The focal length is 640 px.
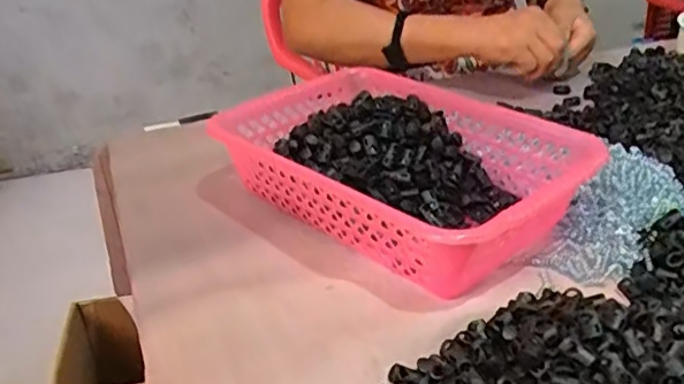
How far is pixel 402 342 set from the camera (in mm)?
429

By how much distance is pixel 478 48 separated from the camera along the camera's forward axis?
2.655 feet

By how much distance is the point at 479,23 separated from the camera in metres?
0.81

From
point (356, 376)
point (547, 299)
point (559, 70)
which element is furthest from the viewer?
point (559, 70)

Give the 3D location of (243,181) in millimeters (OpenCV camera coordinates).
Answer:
(-94, -10, 612)

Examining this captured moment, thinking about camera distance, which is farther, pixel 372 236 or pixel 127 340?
pixel 127 340

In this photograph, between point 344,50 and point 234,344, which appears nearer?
point 234,344

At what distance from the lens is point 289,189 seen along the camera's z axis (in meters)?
0.55

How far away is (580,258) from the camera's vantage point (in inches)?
20.89

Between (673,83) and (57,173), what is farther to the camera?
(57,173)

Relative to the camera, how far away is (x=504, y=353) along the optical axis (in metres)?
0.41

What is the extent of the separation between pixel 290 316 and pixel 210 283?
73 mm

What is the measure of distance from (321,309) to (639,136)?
16.38 inches

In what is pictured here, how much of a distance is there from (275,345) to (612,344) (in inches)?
8.43

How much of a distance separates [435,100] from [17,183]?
46.20 inches

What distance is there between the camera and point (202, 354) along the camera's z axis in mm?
443

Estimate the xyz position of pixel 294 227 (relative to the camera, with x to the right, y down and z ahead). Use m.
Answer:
(-0.042, 0.031, 0.558)

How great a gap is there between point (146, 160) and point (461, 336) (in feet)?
1.25

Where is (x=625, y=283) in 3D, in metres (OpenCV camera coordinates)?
(0.221, 0.071, 0.500)

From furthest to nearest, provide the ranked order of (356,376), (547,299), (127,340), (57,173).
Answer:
(57,173) > (127,340) > (547,299) > (356,376)

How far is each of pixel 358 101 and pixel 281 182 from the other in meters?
0.13

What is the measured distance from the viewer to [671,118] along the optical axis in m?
0.74

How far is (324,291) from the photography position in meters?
0.48
